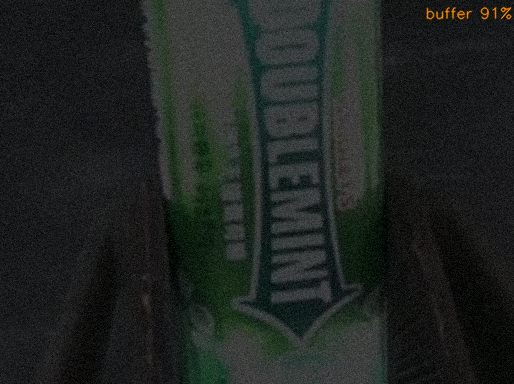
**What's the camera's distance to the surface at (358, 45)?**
10.5 cm

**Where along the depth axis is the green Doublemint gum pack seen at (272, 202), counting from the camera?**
10.7 cm

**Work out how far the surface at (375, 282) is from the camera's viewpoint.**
11.6 cm

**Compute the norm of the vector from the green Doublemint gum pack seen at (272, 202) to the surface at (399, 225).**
1.7 cm

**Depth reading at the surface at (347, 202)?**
11.0 cm

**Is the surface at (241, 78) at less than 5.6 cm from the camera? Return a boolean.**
false

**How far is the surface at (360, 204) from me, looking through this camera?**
11.1 cm

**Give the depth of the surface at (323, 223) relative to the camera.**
10.9 cm

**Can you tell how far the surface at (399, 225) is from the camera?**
11.1 cm

